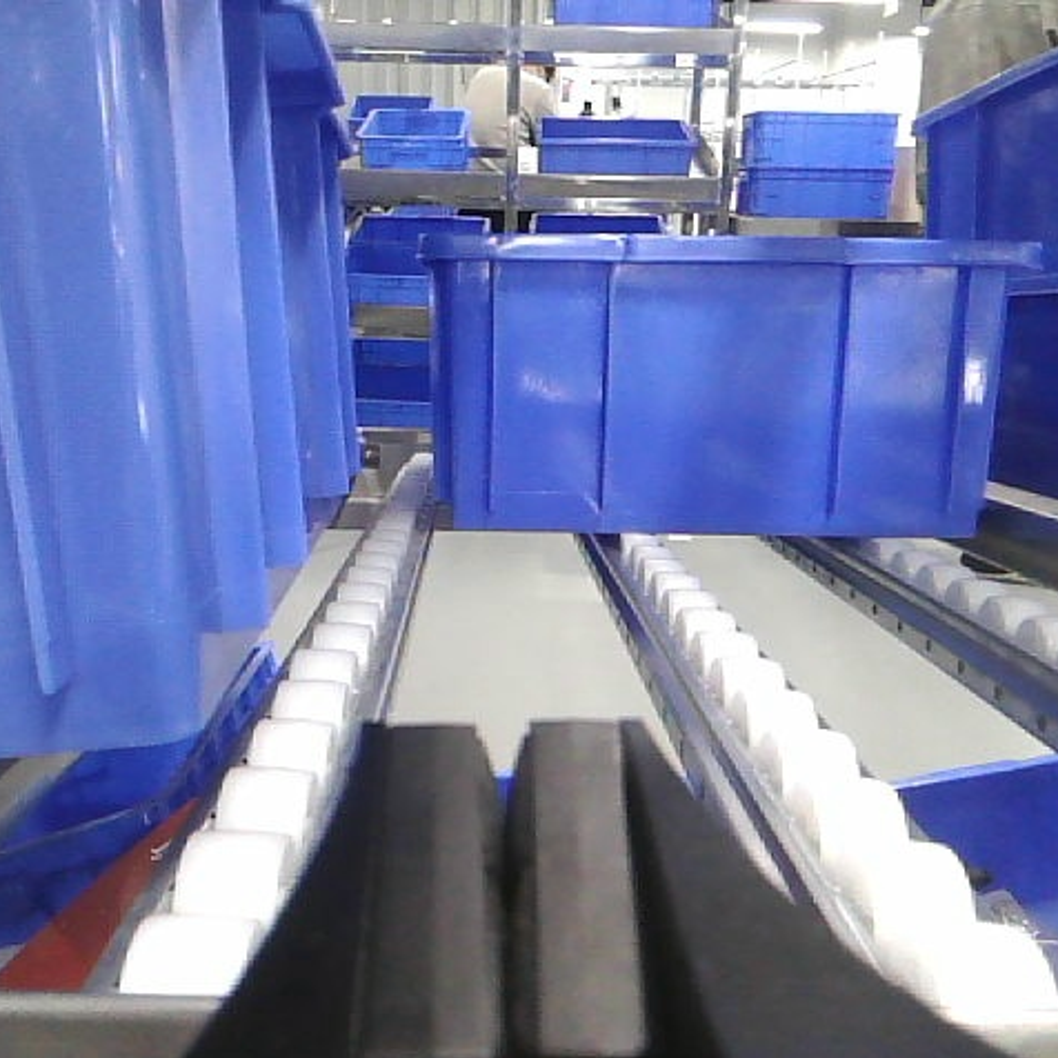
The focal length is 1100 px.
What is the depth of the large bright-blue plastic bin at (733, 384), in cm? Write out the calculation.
Actual size ≈ 31.9 cm
Opposite edges: (434, 380), (994, 389)
Apparent size = √((994 − 434)² + (389 − 380)²) = 560 px
Distance = focal length × actual size ÷ apparent size = 1100 × 31.9 ÷ 560 = 62.7 cm
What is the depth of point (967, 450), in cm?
63.5
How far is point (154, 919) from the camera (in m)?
0.234
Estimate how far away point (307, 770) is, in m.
0.305
